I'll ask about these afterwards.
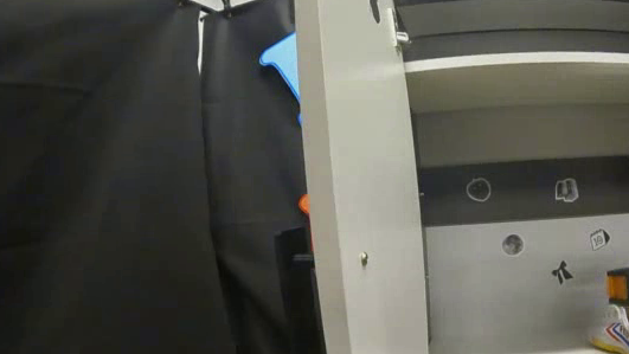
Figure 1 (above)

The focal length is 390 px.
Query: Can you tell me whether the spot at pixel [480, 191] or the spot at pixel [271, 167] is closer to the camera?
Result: spot at pixel [480, 191]
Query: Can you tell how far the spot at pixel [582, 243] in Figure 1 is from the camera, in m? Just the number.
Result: 0.507
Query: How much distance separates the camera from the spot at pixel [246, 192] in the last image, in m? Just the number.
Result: 0.953
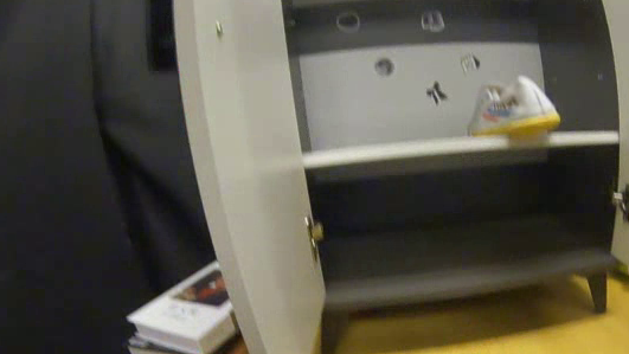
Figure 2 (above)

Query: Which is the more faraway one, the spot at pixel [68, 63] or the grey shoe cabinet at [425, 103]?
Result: spot at pixel [68, 63]
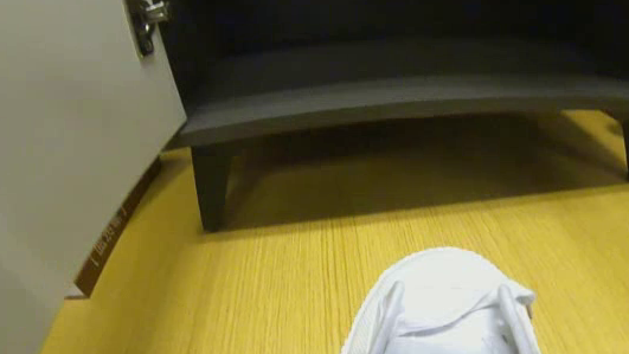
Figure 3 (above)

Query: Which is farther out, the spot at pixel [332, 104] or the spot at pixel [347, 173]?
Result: spot at pixel [347, 173]
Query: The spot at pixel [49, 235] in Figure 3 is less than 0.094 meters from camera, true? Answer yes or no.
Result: no
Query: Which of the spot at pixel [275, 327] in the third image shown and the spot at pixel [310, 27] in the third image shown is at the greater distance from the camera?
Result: spot at pixel [310, 27] in the third image shown
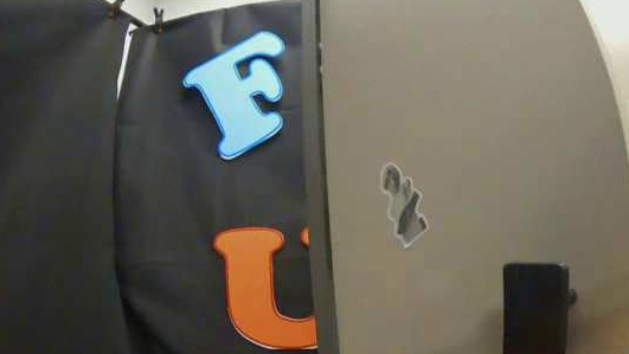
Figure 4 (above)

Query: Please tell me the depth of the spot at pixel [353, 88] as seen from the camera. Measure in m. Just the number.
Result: 0.336
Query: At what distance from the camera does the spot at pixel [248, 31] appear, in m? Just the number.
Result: 0.989
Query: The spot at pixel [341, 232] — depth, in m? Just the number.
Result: 0.334
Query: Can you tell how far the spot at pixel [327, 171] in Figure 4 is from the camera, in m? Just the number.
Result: 0.355
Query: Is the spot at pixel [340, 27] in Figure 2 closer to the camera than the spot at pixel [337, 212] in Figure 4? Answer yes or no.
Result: no
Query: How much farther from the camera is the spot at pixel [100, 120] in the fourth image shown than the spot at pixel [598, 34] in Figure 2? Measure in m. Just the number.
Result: 0.437
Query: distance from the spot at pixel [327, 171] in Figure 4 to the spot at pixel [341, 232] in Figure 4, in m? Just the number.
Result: 0.067
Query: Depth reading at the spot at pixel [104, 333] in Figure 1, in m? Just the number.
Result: 0.679
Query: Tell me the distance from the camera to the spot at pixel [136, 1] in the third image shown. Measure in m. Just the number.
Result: 0.223
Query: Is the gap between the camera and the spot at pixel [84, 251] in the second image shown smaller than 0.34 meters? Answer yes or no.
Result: no
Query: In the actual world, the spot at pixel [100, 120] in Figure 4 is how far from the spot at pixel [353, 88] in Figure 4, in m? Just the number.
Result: 0.792
